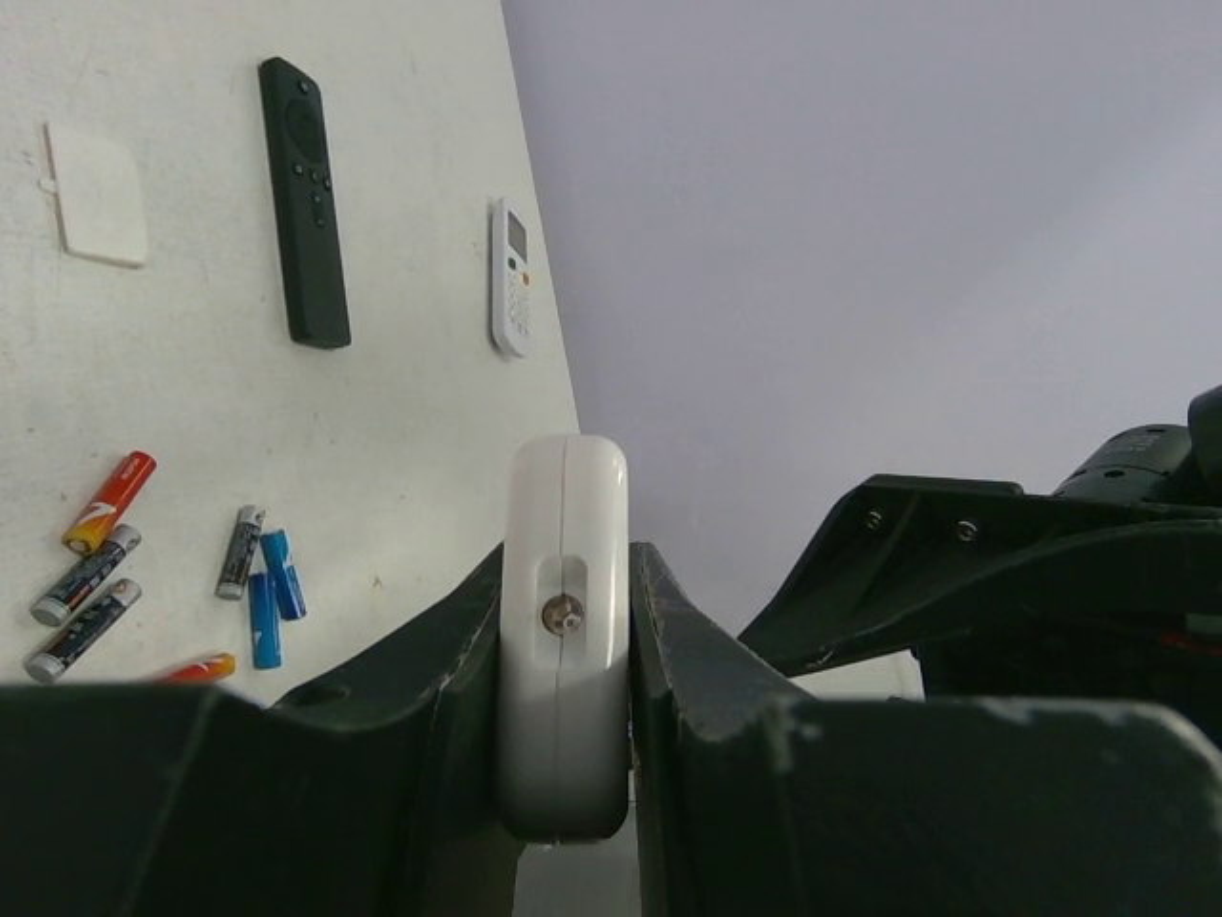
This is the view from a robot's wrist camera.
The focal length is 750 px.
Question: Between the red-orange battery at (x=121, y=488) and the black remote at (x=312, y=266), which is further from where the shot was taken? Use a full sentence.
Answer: In this photo, of the black remote at (x=312, y=266) and the red-orange battery at (x=121, y=488), the more distant one is the black remote.

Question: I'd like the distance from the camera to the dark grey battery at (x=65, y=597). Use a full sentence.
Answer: The scene depth at the dark grey battery at (x=65, y=597) is 24.8 cm.

